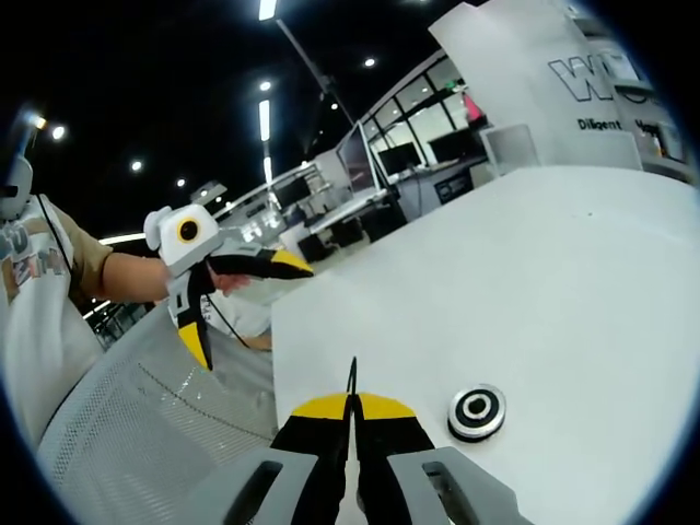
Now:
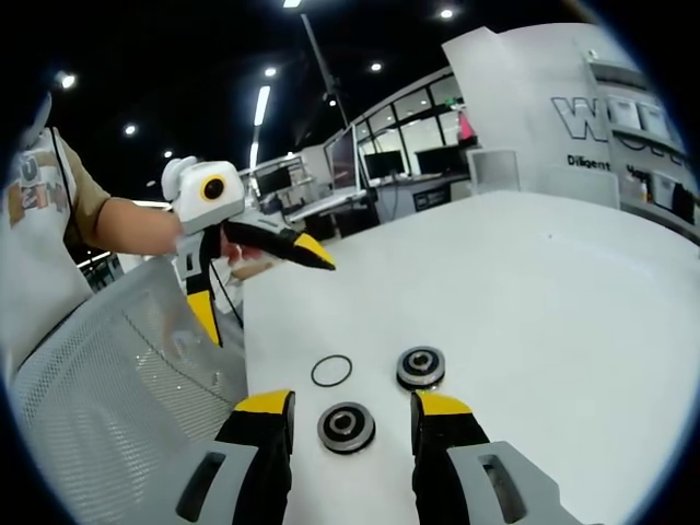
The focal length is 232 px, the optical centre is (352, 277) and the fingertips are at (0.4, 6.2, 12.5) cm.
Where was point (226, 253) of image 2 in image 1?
[219, 285]
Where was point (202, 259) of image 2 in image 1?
[191, 296]
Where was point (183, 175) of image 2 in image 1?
[160, 225]
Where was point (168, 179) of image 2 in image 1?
[149, 231]
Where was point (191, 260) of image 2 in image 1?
[181, 298]
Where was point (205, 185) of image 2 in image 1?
[180, 229]
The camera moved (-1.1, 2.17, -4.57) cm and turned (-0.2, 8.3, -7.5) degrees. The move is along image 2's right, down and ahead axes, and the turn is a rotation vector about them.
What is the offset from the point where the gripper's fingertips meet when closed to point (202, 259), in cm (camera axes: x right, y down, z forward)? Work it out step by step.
In image 1: (191, 296)
Lens distortion: large, but it has little effect on this depth
With the camera's turn undone = (191, 296) rotated by (0.2, -8.3, 7.5) degrees = (134, 271)
Parallax in x = 134 - 202 = -68 px
Pixels from centre = 134 - 352 = -218 px
Depth = (focal length * move right - pixels from centre * move ahead) / parallax = (232 * (-1.1) - (-218) * (-4.57)) / (-68) = (-255.2 - 996.26) / (-68) = -1251.46 / (-68) = 18.4 cm
Right of the camera ~ -14.1 cm
Down from the camera ~ -1.7 cm
From the fingertips = (right, down, depth) - fingertips = (-14.1, -1.7, 18.4) - (0.4, 6.2, 12.5) = (-14.5, -7.9, 5.9) cm
Between the fingers? no
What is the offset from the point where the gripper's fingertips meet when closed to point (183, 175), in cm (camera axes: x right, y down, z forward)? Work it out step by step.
In image 1: (160, 225)
Lens distortion: too large to triangulate
Estimated depth ~ 17.1 cm
Right of the camera ~ -17.2 cm
Down from the camera ~ -10.4 cm
From the fingertips = (right, down, depth) - fingertips = (-17.2, -10.4, 17.1) - (0.4, 6.2, 12.5) = (-17.6, -16.6, 4.6) cm
Between the fingers? no
